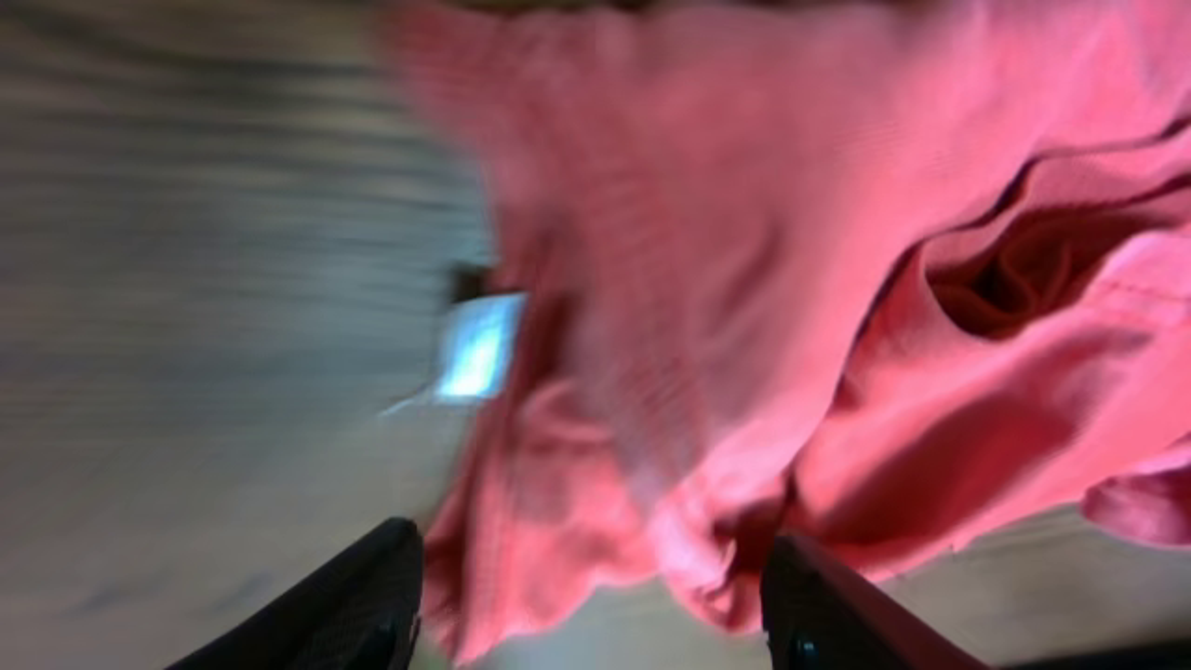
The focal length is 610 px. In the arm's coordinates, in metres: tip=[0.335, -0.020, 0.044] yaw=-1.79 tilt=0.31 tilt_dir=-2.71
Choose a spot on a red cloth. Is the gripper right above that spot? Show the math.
Red cloth: pixel (842, 201)
Going straight down, the gripper lands at: (557, 374)
Offset right in the image ~ 0.037 m
Offset up in the image ~ 0.049 m
Image right, in the arm's axes = (cos(yaw), sin(yaw)) = (cos(-1.79), sin(-1.79)) = (-0.217, -0.976)
Image up, in the arm's axes = (-sin(yaw), cos(yaw)) = (0.976, -0.217)
Move = offset right * image right + offset up * image up = 0.037 * (-0.217, -0.976) + 0.049 * (0.976, -0.217) = (0.040, -0.047) m
Goal = tip + move = (0.335, -0.020) + (0.040, -0.047) = (0.375, -0.067) m
Length of the move = sqrt(0.040**2 + (-0.047)**2) = 0.062 m
Lined up (within 0.02 m)? 0.062 >= 0.02, so no
